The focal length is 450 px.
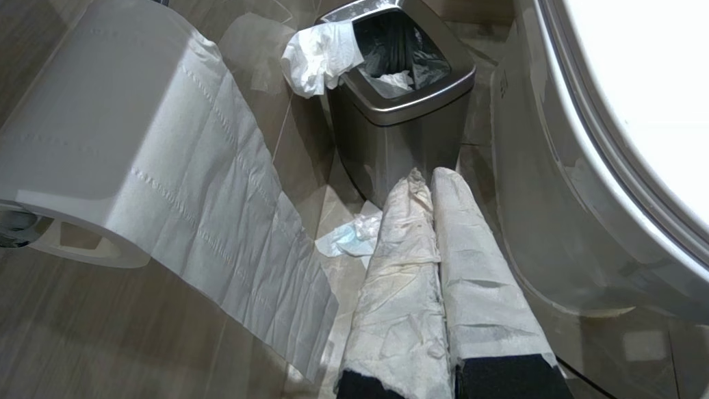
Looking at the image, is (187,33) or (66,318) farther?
(66,318)

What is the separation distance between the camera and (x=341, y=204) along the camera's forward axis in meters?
0.879

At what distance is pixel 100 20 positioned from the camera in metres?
0.188

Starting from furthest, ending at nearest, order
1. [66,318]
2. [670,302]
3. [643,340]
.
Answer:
[643,340] > [670,302] > [66,318]

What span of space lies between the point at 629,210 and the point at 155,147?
344 mm

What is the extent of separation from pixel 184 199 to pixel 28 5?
0.413 feet

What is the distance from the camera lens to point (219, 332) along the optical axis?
47.8 cm

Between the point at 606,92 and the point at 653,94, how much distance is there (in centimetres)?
3.8

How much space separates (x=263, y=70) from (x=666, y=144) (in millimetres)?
415

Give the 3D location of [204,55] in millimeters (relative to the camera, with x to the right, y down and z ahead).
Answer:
(-68, -65, 208)

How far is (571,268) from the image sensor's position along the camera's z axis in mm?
590

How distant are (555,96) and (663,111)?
0.101 meters

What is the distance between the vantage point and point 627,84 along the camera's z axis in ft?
1.179

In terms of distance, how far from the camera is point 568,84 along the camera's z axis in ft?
1.343

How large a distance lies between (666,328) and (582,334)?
0.140 m

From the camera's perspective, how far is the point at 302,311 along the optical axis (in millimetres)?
414

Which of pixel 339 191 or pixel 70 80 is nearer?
pixel 70 80

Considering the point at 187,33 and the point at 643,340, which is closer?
the point at 187,33

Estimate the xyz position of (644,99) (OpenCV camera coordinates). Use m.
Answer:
(0.242, -0.083, 0.350)

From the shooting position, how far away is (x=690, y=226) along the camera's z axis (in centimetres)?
30.6

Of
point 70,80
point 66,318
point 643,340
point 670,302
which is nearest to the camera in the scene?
point 70,80

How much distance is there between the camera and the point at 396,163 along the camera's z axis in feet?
2.253

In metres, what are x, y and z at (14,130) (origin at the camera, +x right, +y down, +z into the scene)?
(-0.121, -0.024, 0.165)
